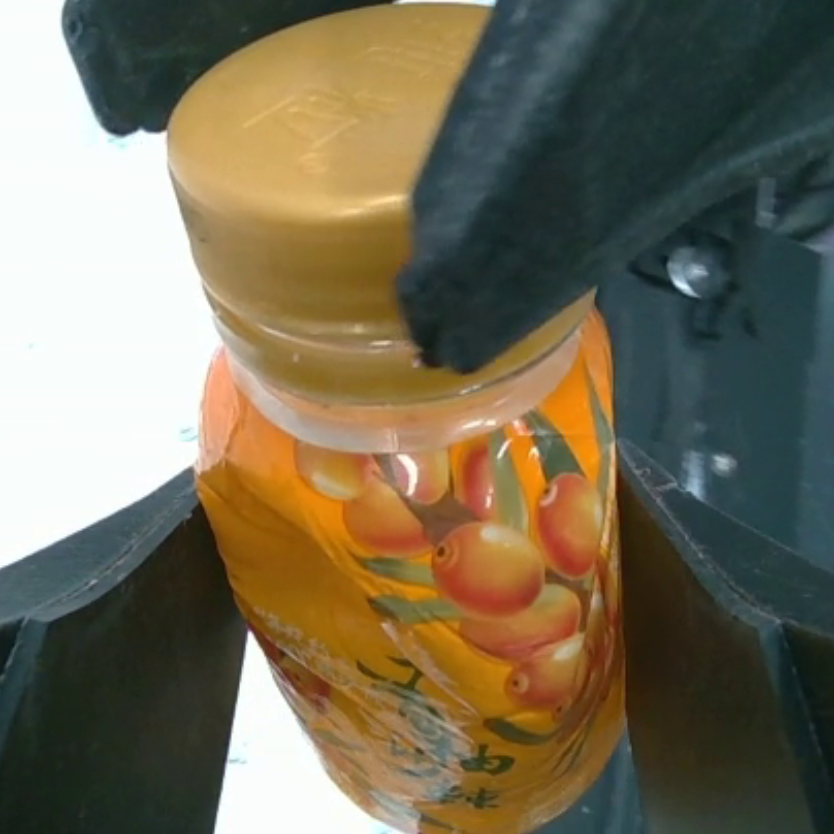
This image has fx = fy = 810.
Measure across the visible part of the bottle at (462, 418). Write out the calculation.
Physical size ≈ 5.1 cm
Edge pixels: (201, 442), (612, 405)
Size in pixels = sqrt((612 - 201)^2 + (442 - 405)^2) = 413 px
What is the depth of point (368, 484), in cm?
8.7
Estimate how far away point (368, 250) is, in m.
0.064
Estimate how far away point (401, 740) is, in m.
0.112
